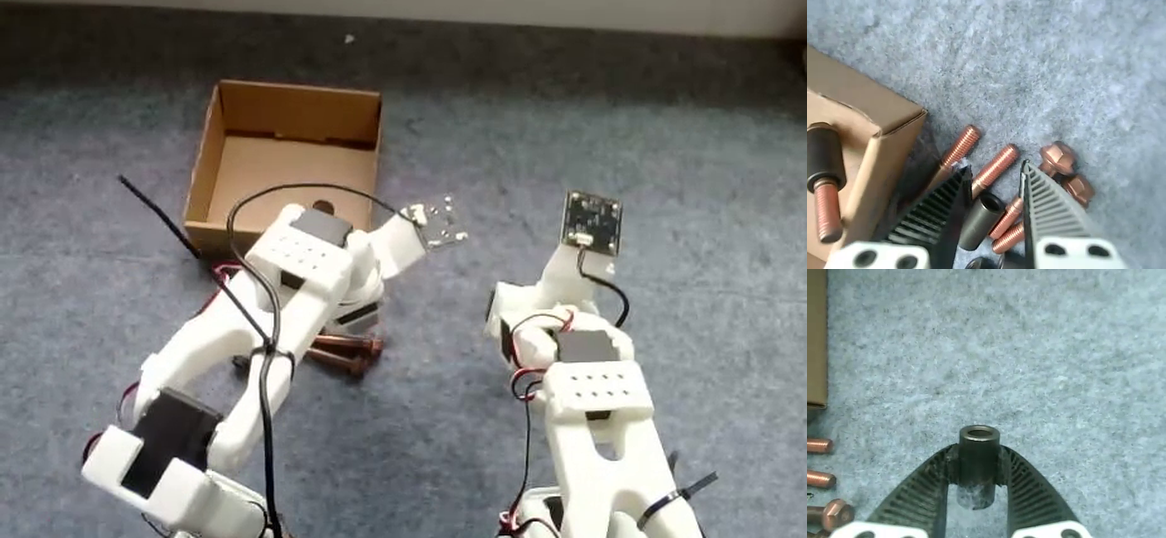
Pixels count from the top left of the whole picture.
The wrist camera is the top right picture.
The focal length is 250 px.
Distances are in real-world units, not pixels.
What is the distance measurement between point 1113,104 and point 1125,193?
5.2cm

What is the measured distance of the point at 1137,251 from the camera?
0.154 m

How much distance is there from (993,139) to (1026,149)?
2.0 cm

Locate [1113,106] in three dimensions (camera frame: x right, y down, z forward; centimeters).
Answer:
(6.4, -1.4, 12.9)

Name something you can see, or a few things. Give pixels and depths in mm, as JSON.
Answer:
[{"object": "open brown cardboard box", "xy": [873, 114], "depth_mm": 104}]

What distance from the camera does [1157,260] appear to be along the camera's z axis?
154mm

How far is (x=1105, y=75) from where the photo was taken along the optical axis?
0.125 m

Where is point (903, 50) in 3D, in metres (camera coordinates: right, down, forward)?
(-0.044, -0.045, 0.135)

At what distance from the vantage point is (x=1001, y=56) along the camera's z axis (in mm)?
128

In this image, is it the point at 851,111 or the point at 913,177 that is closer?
the point at 851,111

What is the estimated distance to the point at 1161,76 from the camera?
0.121m

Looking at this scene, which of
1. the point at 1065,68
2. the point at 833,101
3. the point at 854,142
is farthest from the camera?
the point at 854,142

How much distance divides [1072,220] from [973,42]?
94 millimetres

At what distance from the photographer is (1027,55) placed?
0.126 m

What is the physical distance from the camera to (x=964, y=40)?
0.129 metres

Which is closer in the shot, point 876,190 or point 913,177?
point 876,190

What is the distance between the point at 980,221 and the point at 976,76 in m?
0.082

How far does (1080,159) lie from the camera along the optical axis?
5.53 inches
